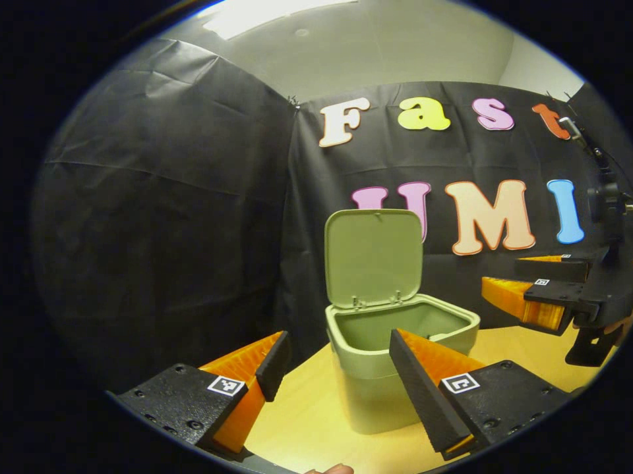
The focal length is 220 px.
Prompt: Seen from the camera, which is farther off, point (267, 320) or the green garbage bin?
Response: point (267, 320)

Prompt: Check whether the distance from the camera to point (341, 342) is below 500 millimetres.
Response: Yes

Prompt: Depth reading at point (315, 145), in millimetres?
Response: 945

